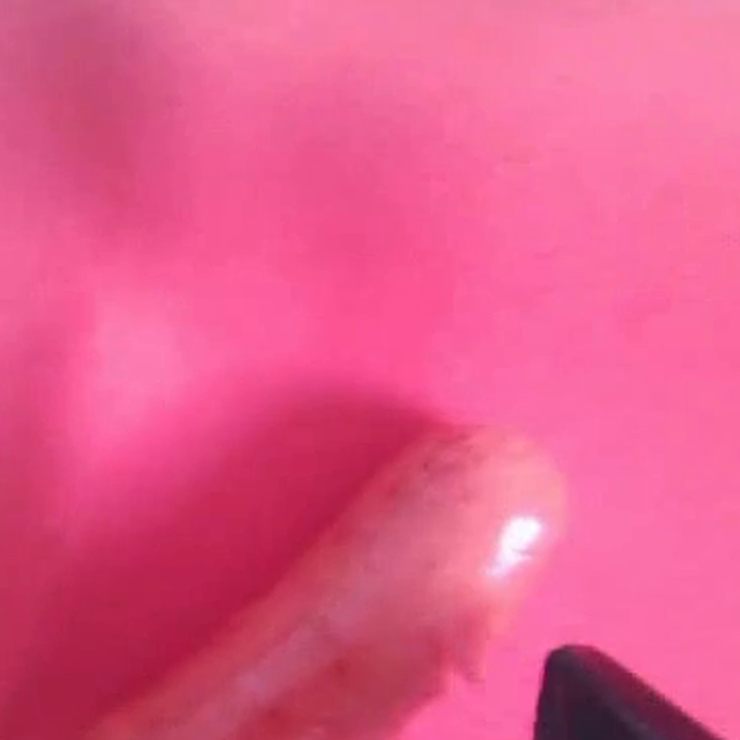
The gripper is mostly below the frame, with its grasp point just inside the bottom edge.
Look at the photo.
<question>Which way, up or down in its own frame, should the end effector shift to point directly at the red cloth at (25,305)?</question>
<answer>It's up in the gripper's frame.</answer>
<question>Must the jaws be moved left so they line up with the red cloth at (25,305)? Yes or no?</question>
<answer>yes</answer>
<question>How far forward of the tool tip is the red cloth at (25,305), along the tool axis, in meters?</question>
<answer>0.047 m along the approach axis.</answer>
